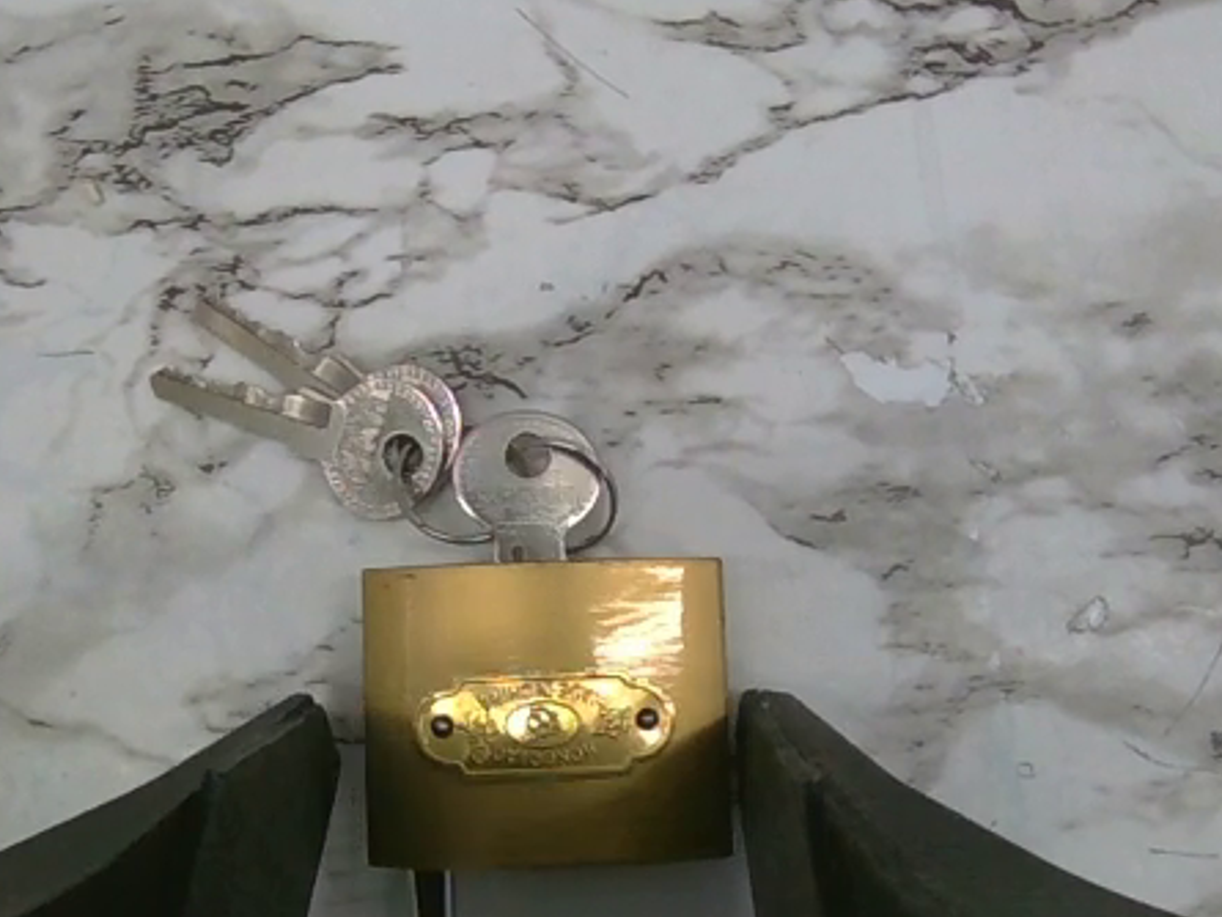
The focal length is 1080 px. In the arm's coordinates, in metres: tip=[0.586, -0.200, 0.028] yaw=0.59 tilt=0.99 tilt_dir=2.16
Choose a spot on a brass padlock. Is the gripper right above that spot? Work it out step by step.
Brass padlock: at (545, 712)
Going straight down, the gripper lands at: (531, 716)
Gap right in the image ≈ 0.001 m
Gap up in the image ≈ 0.000 m
Image right, in the arm's axes = (cos(yaw), sin(yaw)) = (cos(0.59), sin(0.59)) = (0.831, 0.556)
Image up, in the arm's axes = (-sin(yaw), cos(yaw)) = (-0.556, 0.831)
Move = gap right × image right + gap up × image up = 0.001 × (0.831, 0.556) + 0.000 × (-0.556, 0.831) = (0.001, 0.001) m
Target = tip + move = (0.586, -0.200) + (0.001, 0.001) = (0.587, -0.199) m
Distance to move = √(0.001² + 0.001²) = 0.001 m
Lined up (within 0.02 m)? 0.001 < 0.02, so yes
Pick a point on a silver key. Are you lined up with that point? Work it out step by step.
Silver key: at (528, 476)
Going straight down, the gripper lands at: (531, 716)
Gap right in the image ≈ -0.001 m
Gap up in the image ≈ 0.033 m
Image right, in the arm's axes = (cos(yaw), sin(yaw)) = (cos(0.59), sin(0.59)) = (0.831, 0.556)
Image up, in the arm's axes = (-sin(yaw), cos(yaw)) = (-0.556, 0.831)
Move = gap right × image right + gap up × image up = -0.001 × (0.831, 0.556) + 0.033 × (-0.556, 0.831) = (-0.019, 0.027) m
Target = tip + move = (0.586, -0.200) + (-0.019, 0.027) = (0.567, -0.173) m
Distance to move = √((-0.019)² + 0.027²) = 0.033 m
Lined up (within 0.02 m)? 0.033 ≥ 0.02, so no
